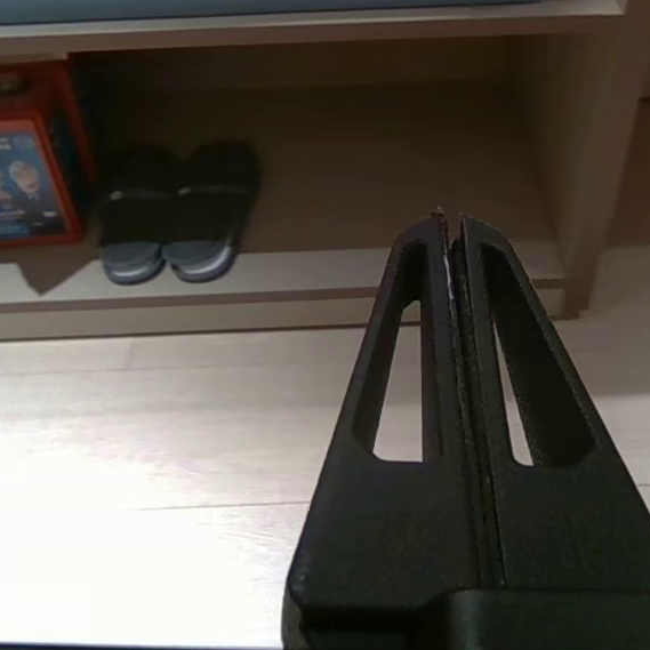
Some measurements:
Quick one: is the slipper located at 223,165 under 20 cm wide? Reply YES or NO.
YES

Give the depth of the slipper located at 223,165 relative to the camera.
108.1 cm

